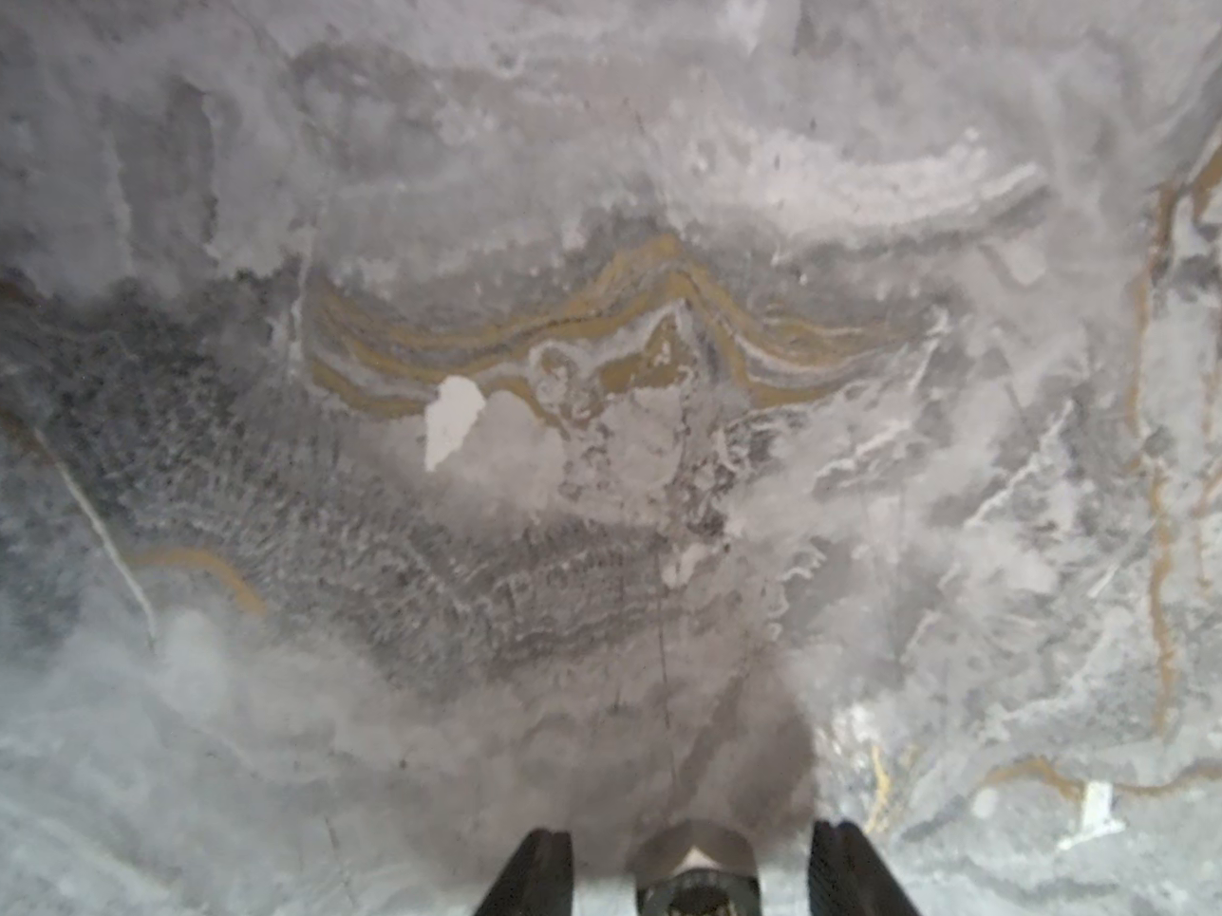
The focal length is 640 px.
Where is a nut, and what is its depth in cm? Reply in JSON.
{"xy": [698, 862], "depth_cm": 9.6}
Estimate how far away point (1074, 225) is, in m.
0.09
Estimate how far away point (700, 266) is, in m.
0.09
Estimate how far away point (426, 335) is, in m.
0.08
